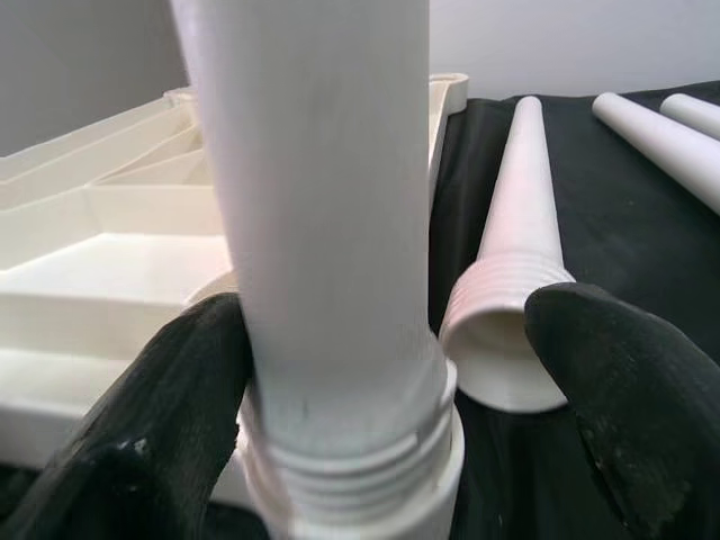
Q1. How far apart are pixel (281, 375) and pixel (177, 394) in real space, point to point? Tell me briefly.
A1. Roughly 0.022 m.

Q2. Depth ordering question: pixel (547, 336) in front of pixel (663, 479) relative to the camera?
A2. No

Q3. how far away is pixel (252, 100) from the camera in this shot
Tell me briefly.
A3. About 0.062 m.

Q4. Estimate the camera's range to pixel (177, 394). Tell me briefly.
A4. 0.062 m or so.

